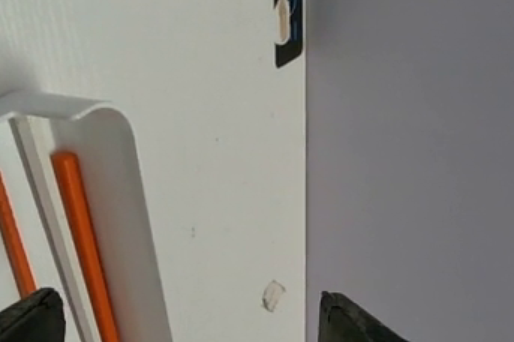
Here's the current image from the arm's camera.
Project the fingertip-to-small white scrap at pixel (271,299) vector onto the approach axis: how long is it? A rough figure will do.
14 centimeters

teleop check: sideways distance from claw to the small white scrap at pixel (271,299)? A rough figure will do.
5 centimeters right

